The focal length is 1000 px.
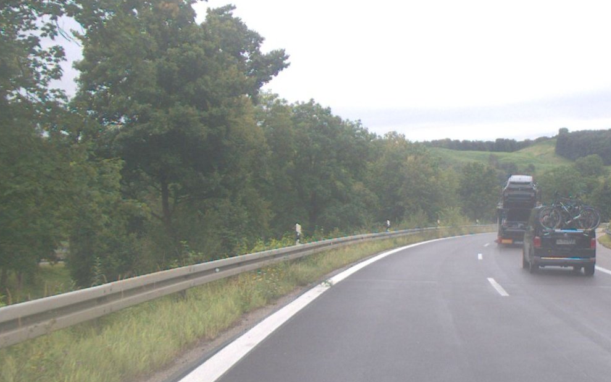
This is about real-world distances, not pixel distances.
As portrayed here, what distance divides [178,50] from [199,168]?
338 cm

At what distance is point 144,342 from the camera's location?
33.3 ft

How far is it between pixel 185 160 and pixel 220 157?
47.8 inches

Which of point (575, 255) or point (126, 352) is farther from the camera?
point (575, 255)

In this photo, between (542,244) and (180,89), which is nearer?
(542,244)

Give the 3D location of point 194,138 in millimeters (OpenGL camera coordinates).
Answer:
(-3104, 1404, -28661)

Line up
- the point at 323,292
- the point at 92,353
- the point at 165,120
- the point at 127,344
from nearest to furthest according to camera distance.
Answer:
1. the point at 92,353
2. the point at 127,344
3. the point at 323,292
4. the point at 165,120

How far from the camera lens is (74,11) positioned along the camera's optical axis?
1914 centimetres

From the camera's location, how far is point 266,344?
1196cm

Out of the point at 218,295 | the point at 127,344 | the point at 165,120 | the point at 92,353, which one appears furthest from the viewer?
the point at 165,120

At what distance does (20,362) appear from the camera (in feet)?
27.7

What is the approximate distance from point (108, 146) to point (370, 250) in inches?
538

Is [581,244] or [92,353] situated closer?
[92,353]

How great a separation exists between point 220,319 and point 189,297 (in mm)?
1514

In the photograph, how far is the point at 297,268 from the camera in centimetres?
2174

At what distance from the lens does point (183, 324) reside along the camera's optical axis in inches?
471

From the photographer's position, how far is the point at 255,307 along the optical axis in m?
15.9

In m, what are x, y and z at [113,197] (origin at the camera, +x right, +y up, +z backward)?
(-3.53, -0.13, -19.01)

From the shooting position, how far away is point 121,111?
2863 centimetres

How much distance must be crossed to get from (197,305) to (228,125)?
15322 mm

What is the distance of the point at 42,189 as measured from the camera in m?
17.2

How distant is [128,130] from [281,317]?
51.4ft

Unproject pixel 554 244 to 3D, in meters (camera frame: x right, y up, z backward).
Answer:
(6.88, -1.40, -27.01)
